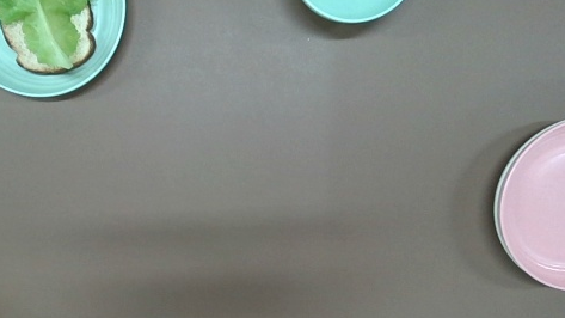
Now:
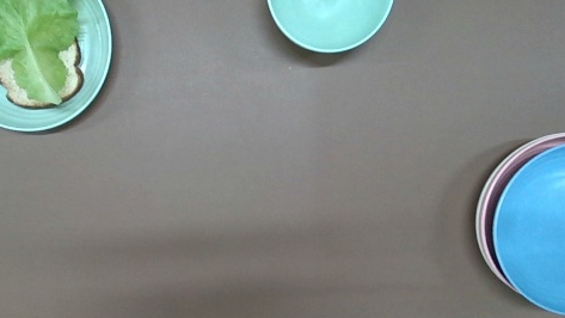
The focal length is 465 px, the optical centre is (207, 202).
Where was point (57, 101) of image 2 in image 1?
[69, 65]
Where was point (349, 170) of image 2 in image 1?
[365, 147]
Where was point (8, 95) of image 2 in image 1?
[18, 59]
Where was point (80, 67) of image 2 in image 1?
[92, 32]
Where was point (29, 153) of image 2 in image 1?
[38, 120]
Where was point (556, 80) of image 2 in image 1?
out of view
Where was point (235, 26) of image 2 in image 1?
out of view
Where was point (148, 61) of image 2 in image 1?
[162, 28]
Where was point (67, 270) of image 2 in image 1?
[74, 241]
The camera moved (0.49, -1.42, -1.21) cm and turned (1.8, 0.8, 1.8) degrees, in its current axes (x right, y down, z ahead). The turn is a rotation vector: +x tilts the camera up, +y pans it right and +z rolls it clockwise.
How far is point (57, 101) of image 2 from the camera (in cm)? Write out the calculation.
In image 1: (69, 65)
Lens distortion: small
With the camera's turn undone = (69, 65) rotated by (-1.8, -0.8, -1.8) degrees = (59, 85)
Shift in y = 85 - 101 = -16 px
Pixels from centre = 85 - 202 = -117 px
Depth = (focal length × move down - pixels from centre × move ahead) / shift = (465 × (-1.42) - (-117) × (-1.21)) / (-16) = (-660.3 - 141.57) / (-16) = -801.87 / (-16) = 50.1 cm
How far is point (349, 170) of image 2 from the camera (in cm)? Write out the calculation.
In image 1: (365, 147)
Lens distortion: small
With the camera's turn undone = (365, 147) rotated by (-1.8, -0.8, -1.8) degrees = (356, 157)
Shift in y = 157 - 170 = -13 px
Pixels from centre = 157 - 202 = -45 px
Depth = (focal length × move down - pixels from centre × move ahead) / shift = (465 × (-1.42) - (-45) × (-1.21)) / (-13) = (-660.3 - 54.45) / (-13) = -714.75 / (-13) = 55.0 cm
